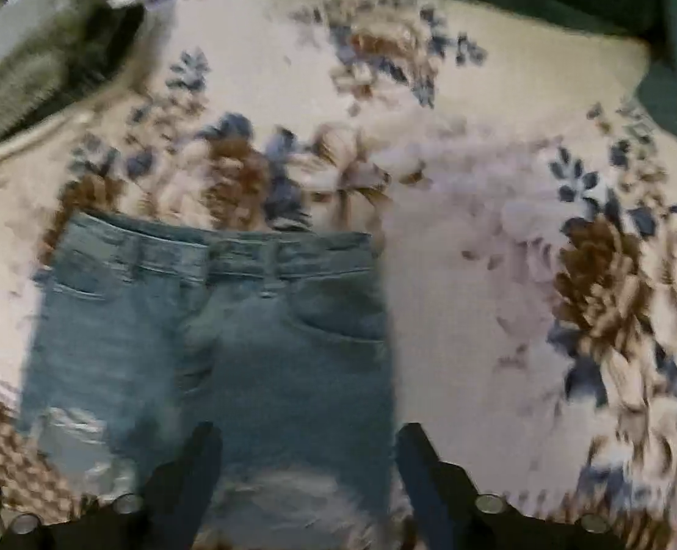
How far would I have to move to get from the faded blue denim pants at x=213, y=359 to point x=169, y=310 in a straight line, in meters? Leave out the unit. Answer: 0.060
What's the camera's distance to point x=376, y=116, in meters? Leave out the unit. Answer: 0.334
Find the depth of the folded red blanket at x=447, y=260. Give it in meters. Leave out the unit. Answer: folded red blanket not visible
